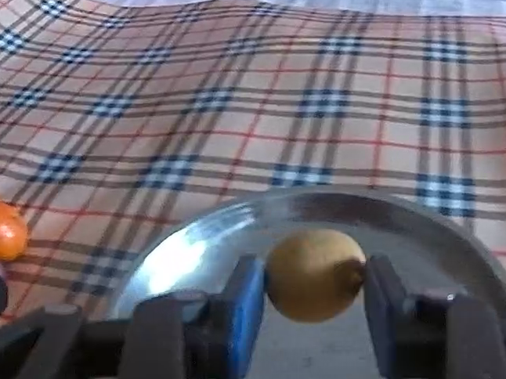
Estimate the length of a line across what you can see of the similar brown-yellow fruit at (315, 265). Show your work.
Real size ≈ 2.3 cm
Edge pixels: (315, 229), (315, 322)
Apparent size = 322 − 229 = 93 px
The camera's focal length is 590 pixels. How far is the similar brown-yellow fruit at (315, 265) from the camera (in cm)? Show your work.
Depth = focal length × real size / apparent size = 590 × 2.3 / 93 = 14.6 cm
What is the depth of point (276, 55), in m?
0.56
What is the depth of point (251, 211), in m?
0.35
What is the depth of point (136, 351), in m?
0.08
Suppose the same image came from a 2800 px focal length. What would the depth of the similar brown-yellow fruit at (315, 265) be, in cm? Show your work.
Depth = focal length × real size / apparent size = 2800 × 2.3 / 93 = 69.2 cm
